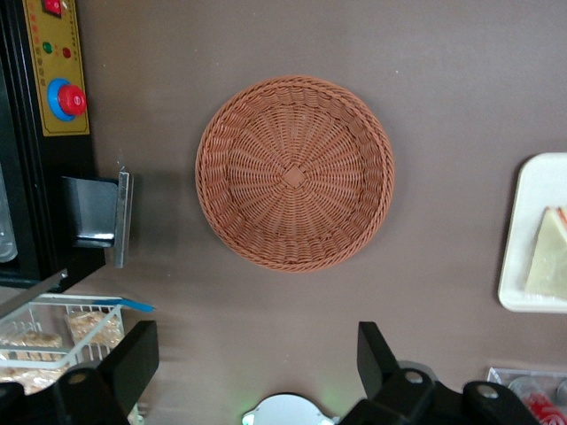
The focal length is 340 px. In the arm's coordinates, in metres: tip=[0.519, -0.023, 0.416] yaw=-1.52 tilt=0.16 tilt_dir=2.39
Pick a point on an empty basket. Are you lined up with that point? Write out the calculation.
Empty basket: pixel (296, 173)
Going straight down, the gripper lands at: (304, 182)
Gap right in the image ≈ -0.013 m
Gap up in the image ≈ 0.015 m
Image right, in the arm's axes = (cos(yaw), sin(yaw)) = (cos(-1.52), sin(-1.52)) = (0.051, -0.999)
Image up, in the arm's axes = (-sin(yaw), cos(yaw)) = (0.999, 0.051)
Move = gap right · image right + gap up · image up = -0.013 · (0.051, -0.999) + 0.015 · (0.999, 0.051) = (0.014, 0.014) m
Target = tip + move = (0.519, -0.023) + (0.014, 0.014) = (0.533, -0.009) m
Distance to move = √(0.014² + 0.014²) = 0.01980 m
Lined up (within 0.02 m)? 0.01980 < 0.02, so yes
